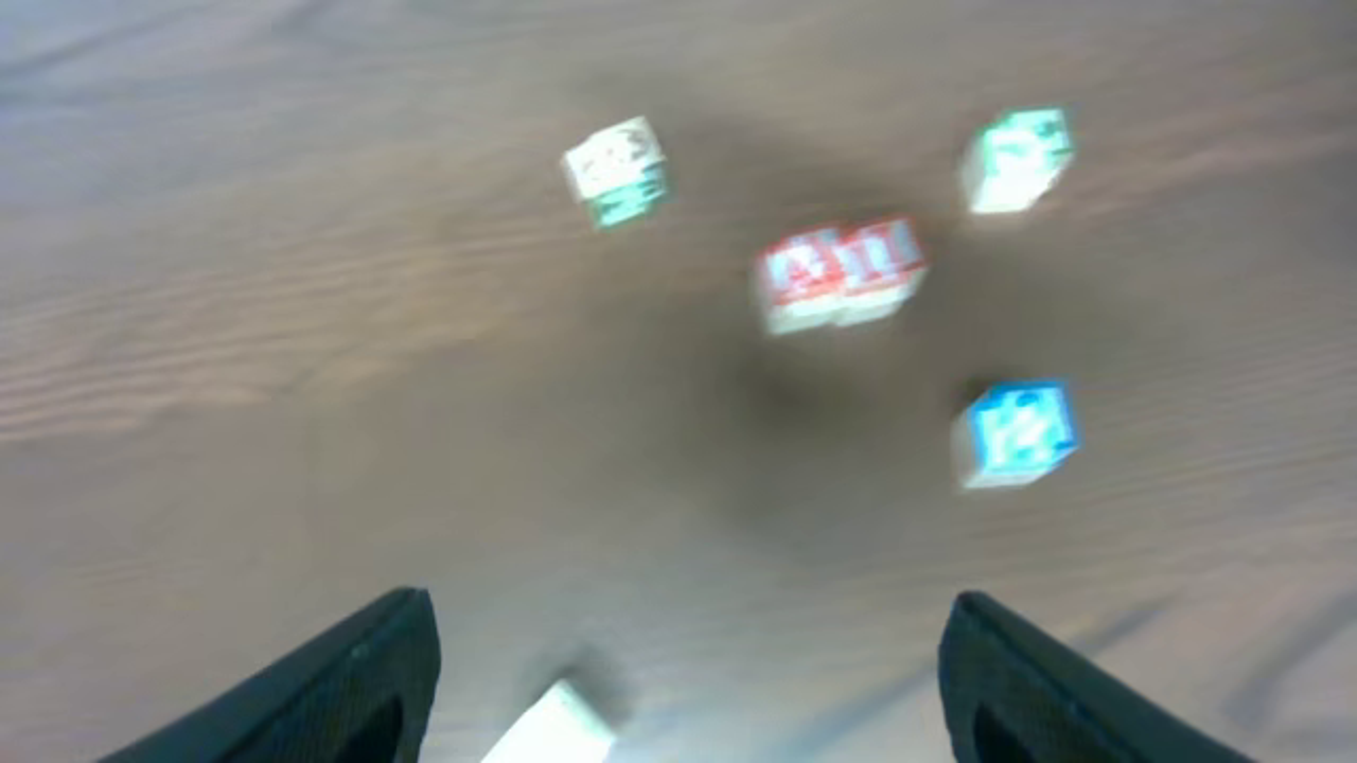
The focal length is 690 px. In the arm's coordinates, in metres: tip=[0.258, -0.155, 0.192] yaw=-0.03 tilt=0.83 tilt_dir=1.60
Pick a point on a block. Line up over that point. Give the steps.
Block: pixel (1020, 155)
Spot straight below the gripper: (713, 643)
Error right in the image ~ 0.144 m
Error up in the image ~ 0.209 m
Image right, in the arm's axes = (cos(yaw), sin(yaw)) = (cos(-0.03), sin(-0.03)) = (1.000, -0.030)
Image up, in the arm's axes = (-sin(yaw), cos(yaw)) = (0.030, 1.000)
Move = error right * image right + error up * image up = 0.144 * (1.000, -0.030) + 0.209 * (0.030, 1.000) = (0.150, 0.205) m
Goal = tip + move = (0.258, -0.155) + (0.150, 0.205) = (0.408, 0.050) m
Length of the move = sqrt(0.150**2 + 0.205**2) = 0.254 m
Lined up before the move (within 0.02 m)? 0.254 >= 0.02, so no
